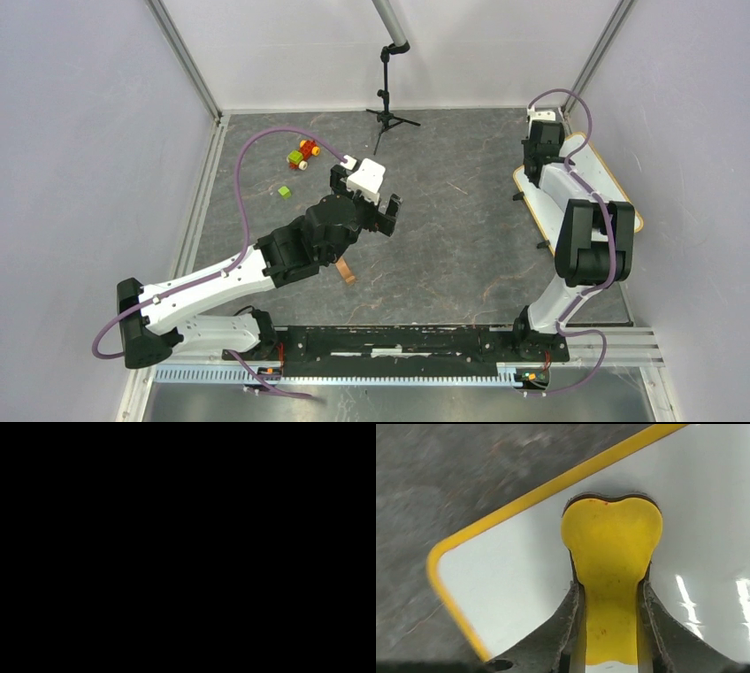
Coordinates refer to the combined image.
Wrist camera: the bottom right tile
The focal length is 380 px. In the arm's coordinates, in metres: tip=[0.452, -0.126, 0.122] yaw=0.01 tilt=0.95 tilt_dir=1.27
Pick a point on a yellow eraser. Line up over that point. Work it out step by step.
Yellow eraser: at (612, 550)
Going straight down, the gripper lands at: (613, 593)
Gap right in the image ≈ -0.006 m
Gap up in the image ≈ 0.016 m
Image right, in the arm's axes = (cos(yaw), sin(yaw)) = (cos(0.01), sin(0.01)) = (1.000, 0.010)
Image up, in the arm's axes = (-sin(yaw), cos(yaw)) = (-0.010, 1.000)
Move = gap right * image right + gap up * image up = -0.006 * (1.000, 0.010) + 0.016 * (-0.010, 1.000) = (-0.006, 0.016) m
Goal = tip + move = (0.452, -0.126) + (-0.006, 0.016) = (0.446, -0.110) m
Distance to move = sqrt((-0.006)^2 + 0.016^2) = 0.017 m
Lined up to begin with (within 0.02 m)? 0.017 < 0.02, so yes
